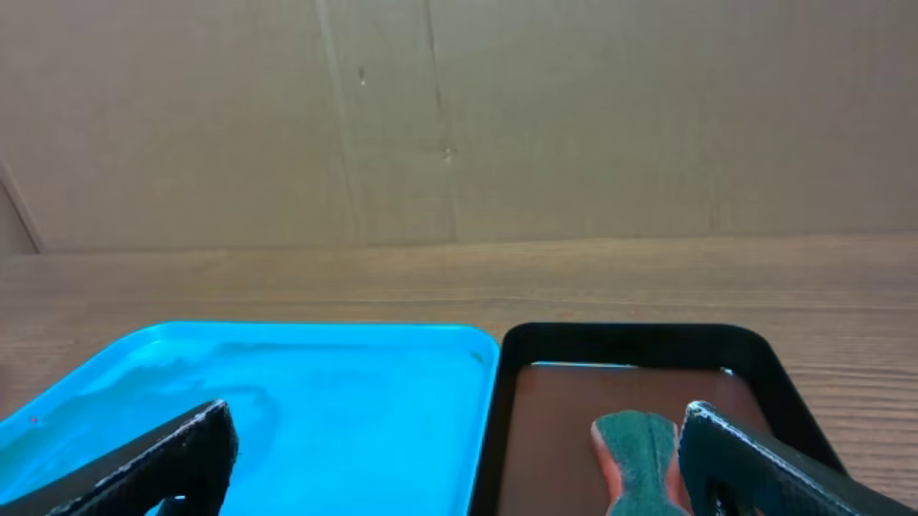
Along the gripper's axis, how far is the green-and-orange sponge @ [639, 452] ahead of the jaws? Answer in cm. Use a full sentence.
Counting only the direction the gripper points, the green-and-orange sponge @ [639, 452] is ahead of the jaw tips by 12.9 centimeters.
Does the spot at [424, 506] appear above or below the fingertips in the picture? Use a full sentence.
The spot at [424, 506] appears below the fingertips in the picture.
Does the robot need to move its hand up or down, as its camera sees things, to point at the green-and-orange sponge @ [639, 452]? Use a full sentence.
To face the green-and-orange sponge @ [639, 452] head-on, the arm should shift in its camera frame down.
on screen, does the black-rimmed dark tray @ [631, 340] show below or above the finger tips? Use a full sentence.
The black-rimmed dark tray @ [631, 340] appears above the finger tips in the photo.
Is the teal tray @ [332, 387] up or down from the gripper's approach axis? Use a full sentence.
In gripper coordinates, the vertical direction toward the teal tray @ [332, 387] is down.
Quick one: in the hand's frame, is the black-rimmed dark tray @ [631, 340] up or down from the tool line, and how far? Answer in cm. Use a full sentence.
The up/down move of the end effector in its own frame that lines it up with the black-rimmed dark tray @ [631, 340] is 14.1 centimeters down.
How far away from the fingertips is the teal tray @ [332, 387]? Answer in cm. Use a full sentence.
Right now, the teal tray @ [332, 387] is 33.3 centimeters from the gripper tips.
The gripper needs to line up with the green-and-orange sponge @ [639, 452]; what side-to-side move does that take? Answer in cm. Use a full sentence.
For the fingers to line up with the green-and-orange sponge @ [639, 452], the hand should shift 10.8 centimeters right.
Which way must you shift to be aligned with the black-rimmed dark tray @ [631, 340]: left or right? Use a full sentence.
To line up with the black-rimmed dark tray @ [631, 340], the gripper must shift right.
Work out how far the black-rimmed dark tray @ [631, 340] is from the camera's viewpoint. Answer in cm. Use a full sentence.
The black-rimmed dark tray @ [631, 340] is at a depth of 36.5 centimeters.
